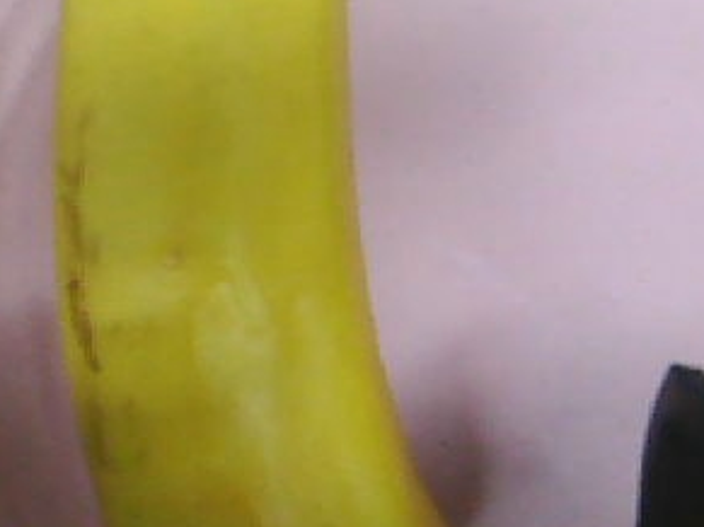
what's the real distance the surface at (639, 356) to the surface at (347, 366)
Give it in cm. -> 6.7 cm
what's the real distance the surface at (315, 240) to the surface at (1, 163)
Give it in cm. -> 5.1 cm
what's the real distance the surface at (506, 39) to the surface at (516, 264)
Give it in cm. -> 3.7 cm
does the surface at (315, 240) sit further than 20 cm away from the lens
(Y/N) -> N
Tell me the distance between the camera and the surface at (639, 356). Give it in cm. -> 18.6 cm
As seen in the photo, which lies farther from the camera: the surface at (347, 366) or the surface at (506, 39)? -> The surface at (506, 39)
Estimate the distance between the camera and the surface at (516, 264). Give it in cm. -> 18.6 cm
